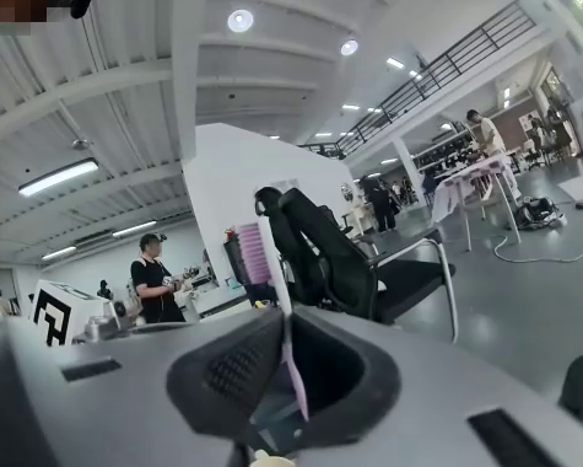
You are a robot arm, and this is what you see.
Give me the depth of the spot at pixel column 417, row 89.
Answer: 3.78 m.
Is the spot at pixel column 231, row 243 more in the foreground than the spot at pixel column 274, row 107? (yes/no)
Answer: Yes.
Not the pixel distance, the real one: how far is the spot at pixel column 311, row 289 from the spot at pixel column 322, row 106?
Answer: 7.23 m.
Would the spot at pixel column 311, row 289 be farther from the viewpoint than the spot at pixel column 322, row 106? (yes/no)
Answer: No.
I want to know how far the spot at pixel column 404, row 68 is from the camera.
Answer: 3.85 m.
